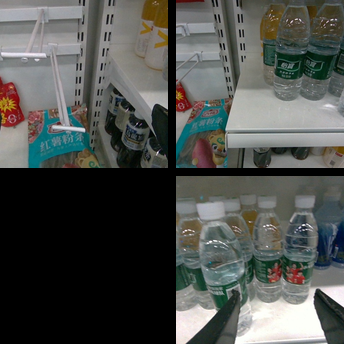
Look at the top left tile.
> The gripper needs to line up with the teal noodle packet at pixel (59, 148); what side-to-side move does that take?
It's 0.006 m left.
> What's the camera's distance to the teal noodle packet at pixel (59, 148)?
The teal noodle packet at pixel (59, 148) sits about 0.488 m away.
